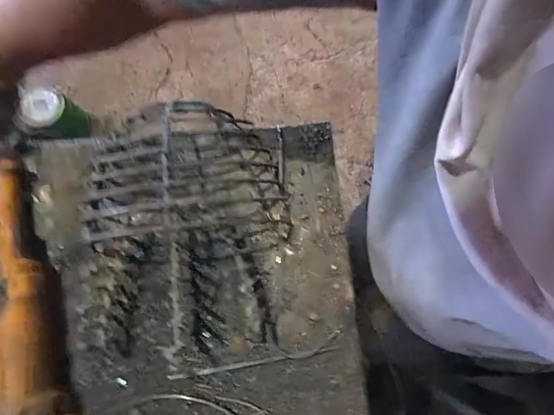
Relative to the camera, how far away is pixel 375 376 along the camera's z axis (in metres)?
1.317

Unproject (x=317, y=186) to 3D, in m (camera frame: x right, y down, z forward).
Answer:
(0.053, -0.028, 0.463)

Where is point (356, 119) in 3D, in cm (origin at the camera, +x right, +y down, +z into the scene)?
(33.7, -37.0, 149.8)

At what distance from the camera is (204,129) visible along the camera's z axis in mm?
420

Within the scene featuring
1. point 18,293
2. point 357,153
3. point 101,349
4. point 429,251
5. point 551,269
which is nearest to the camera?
point 551,269

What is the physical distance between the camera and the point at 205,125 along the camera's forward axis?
16.46 inches

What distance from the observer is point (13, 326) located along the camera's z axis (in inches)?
14.24

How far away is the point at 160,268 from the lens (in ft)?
1.414

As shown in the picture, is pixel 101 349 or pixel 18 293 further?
pixel 101 349

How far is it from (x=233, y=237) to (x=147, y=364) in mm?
180

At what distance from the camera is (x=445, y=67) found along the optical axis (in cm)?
20.5

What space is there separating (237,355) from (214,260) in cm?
11.7

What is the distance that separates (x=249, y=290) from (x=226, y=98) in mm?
1197

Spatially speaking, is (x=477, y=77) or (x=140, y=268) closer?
(x=477, y=77)

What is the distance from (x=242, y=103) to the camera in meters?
1.520

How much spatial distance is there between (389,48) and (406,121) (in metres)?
0.056

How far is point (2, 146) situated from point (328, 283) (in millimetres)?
467

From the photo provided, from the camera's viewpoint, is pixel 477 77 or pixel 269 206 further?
pixel 269 206

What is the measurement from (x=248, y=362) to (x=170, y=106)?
30.9 cm

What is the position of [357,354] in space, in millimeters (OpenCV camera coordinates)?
(95, 174, 410)

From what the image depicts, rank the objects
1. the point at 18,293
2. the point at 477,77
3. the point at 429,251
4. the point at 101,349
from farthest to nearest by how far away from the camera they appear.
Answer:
1. the point at 101,349
2. the point at 18,293
3. the point at 429,251
4. the point at 477,77

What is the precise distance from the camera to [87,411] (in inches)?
15.26

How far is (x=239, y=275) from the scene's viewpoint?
43.3 centimetres
